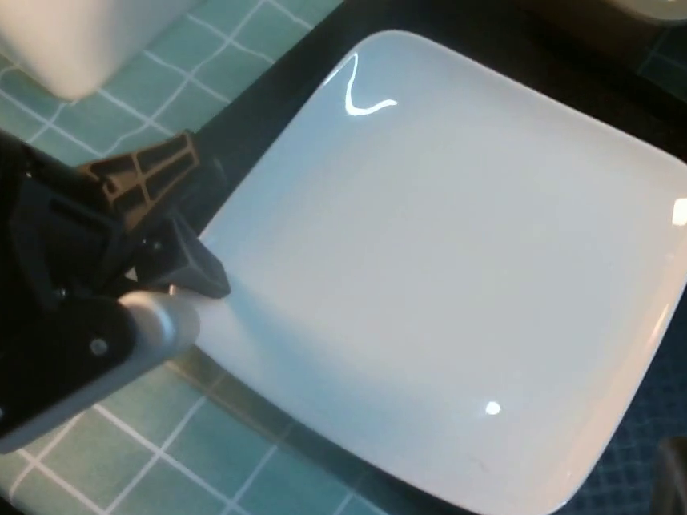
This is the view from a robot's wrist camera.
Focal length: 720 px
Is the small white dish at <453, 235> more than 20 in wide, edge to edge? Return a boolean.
False
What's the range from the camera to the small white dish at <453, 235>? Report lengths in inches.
The depth is 16.5 in.
